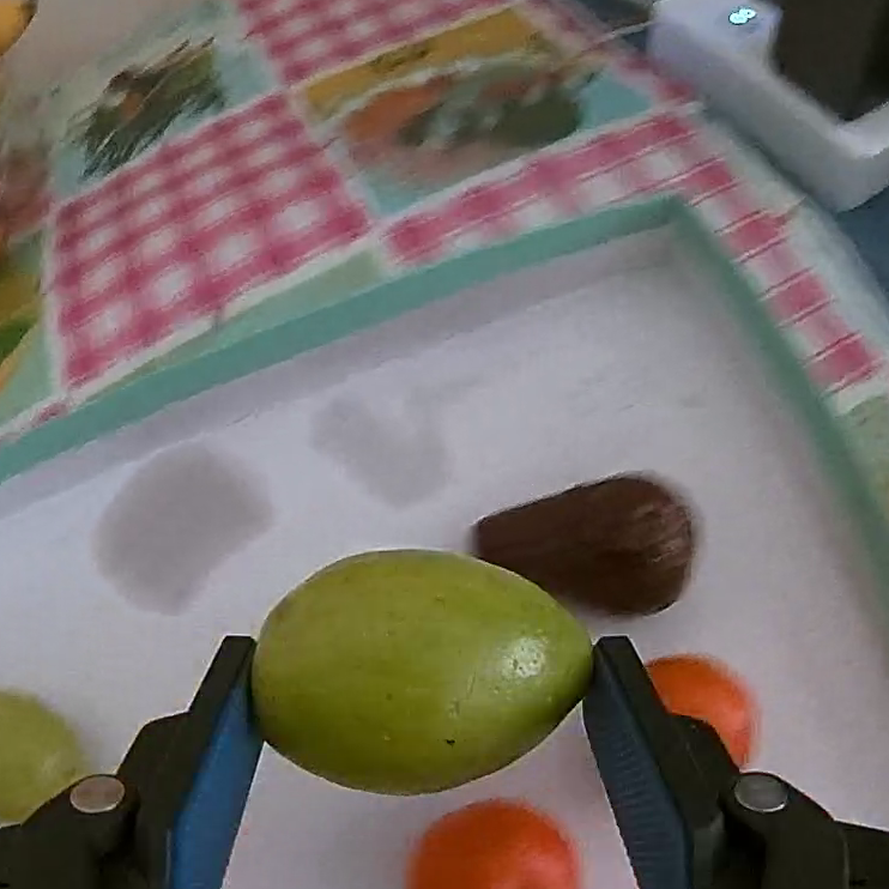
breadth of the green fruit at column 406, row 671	5.0cm
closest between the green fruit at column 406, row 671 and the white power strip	the green fruit
